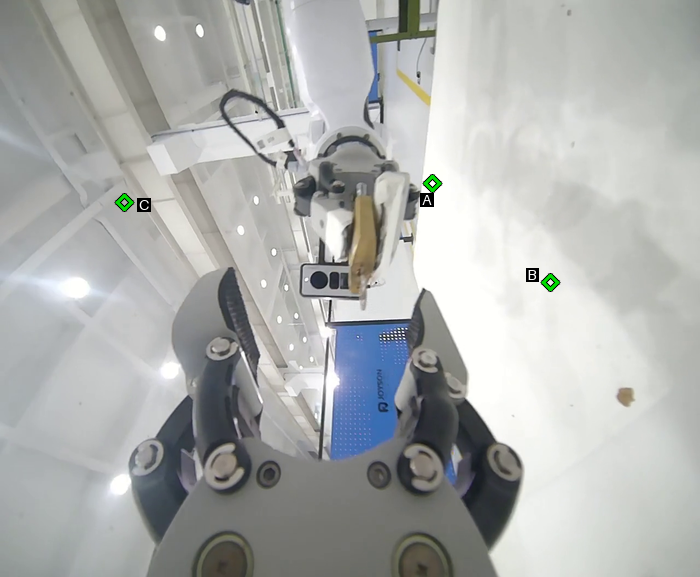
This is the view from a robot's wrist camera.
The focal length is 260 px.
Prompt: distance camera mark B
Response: Around 21.4 centimeters

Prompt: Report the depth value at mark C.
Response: Around 293.3 centimeters

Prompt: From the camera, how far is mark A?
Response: Around 53.9 centimeters

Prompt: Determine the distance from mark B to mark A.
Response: Around 39.2 centimeters

